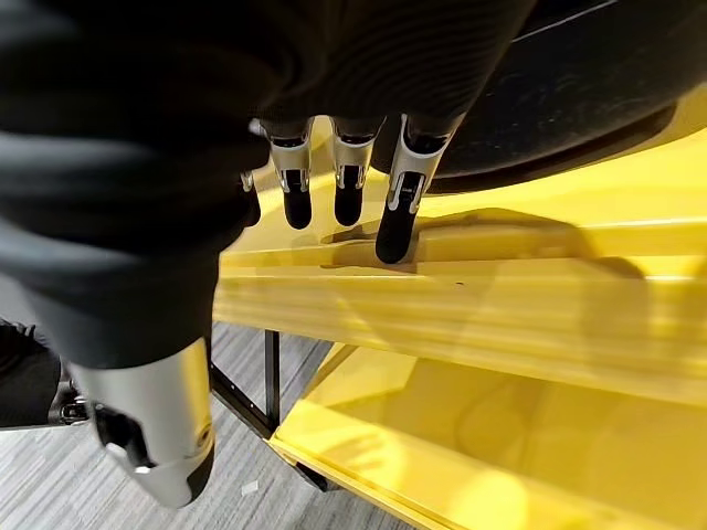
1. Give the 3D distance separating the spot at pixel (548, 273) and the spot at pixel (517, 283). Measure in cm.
The spot at pixel (548, 273) and the spot at pixel (517, 283) sit about 0.8 cm from each other.
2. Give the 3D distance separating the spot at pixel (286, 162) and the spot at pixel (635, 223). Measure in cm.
The spot at pixel (286, 162) and the spot at pixel (635, 223) sit about 12.6 cm from each other.
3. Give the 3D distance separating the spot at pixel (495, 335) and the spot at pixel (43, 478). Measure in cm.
The spot at pixel (495, 335) and the spot at pixel (43, 478) sit about 126.3 cm from each other.
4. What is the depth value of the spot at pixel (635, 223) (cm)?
From the viewpoint of this photo, the spot at pixel (635, 223) is 11.0 cm away.
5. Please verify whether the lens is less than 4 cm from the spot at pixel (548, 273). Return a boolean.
False
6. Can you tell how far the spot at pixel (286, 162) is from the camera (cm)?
The depth of the spot at pixel (286, 162) is 14.8 cm.
